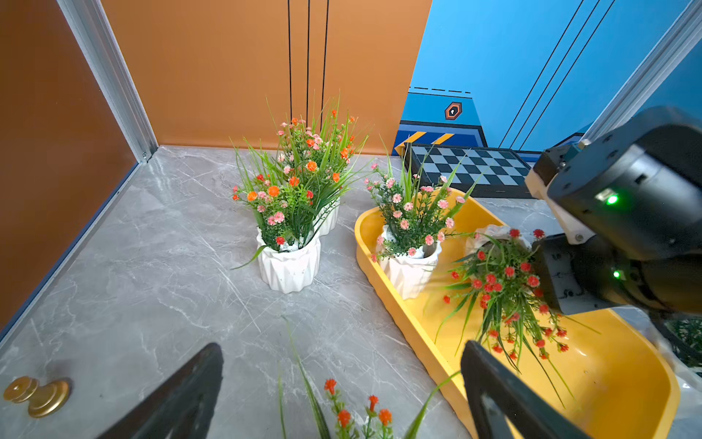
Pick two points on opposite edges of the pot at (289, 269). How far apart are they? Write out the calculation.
True size: about 8.2 cm
Opposite edges: (261, 274), (319, 259)
Apparent size = sqrt((319 - 261)^2 + (274 - 259)^2) = 60 px
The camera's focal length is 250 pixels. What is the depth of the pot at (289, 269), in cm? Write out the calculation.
Distance = focal length * true size / apparent size = 250 * 8.2 / 60 = 34.2 cm
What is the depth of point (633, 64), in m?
0.607
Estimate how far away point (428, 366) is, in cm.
29.3
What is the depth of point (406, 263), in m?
0.327
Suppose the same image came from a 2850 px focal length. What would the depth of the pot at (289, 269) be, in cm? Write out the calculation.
Distance = focal length * true size / apparent size = 2850 * 8.2 / 60 = 389.5 cm
